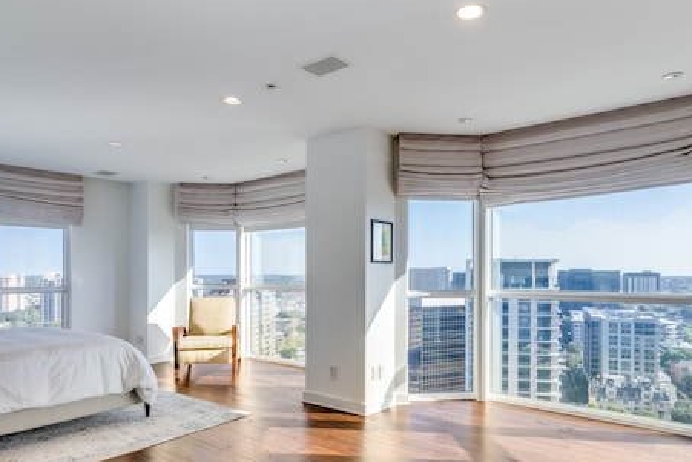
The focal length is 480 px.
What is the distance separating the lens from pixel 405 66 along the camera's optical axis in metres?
2.87

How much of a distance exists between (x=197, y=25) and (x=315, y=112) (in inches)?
54.2

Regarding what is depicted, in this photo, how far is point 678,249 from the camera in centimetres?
339

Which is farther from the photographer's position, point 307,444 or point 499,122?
point 499,122

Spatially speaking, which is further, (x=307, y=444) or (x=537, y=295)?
(x=537, y=295)

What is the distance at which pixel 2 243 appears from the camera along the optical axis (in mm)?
5816

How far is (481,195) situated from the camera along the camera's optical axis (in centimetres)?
431

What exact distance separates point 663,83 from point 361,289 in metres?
2.59

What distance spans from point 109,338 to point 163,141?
182 centimetres

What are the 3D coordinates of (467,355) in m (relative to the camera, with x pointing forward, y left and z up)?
(4.40, -1.15, -1.17)

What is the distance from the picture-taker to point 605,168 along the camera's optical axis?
3.63 metres

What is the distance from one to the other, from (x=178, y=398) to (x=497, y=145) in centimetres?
372

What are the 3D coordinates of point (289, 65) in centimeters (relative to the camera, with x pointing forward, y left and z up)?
(289, 32, 95)

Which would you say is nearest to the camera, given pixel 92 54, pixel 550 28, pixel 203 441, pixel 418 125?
pixel 550 28

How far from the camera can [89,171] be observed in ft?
19.8

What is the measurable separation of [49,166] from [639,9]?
5952 millimetres

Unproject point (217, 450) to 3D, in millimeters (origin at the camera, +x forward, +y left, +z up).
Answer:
(3223, 861, -1481)

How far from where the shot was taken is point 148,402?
3.91 m

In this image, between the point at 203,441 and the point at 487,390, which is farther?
the point at 487,390

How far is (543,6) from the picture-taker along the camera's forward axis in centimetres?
219

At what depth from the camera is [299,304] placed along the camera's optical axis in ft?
20.1

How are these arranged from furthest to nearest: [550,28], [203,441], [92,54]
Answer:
1. [203,441]
2. [92,54]
3. [550,28]

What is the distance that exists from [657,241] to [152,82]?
3.73 meters
